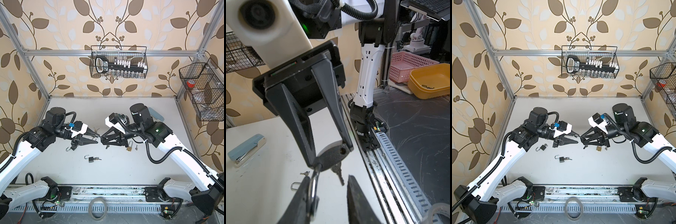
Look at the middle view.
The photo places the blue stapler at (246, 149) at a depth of 54.5 centimeters.
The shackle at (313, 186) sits 8.4 centimeters from the camera.
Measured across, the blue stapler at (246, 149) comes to 6.8 centimeters.
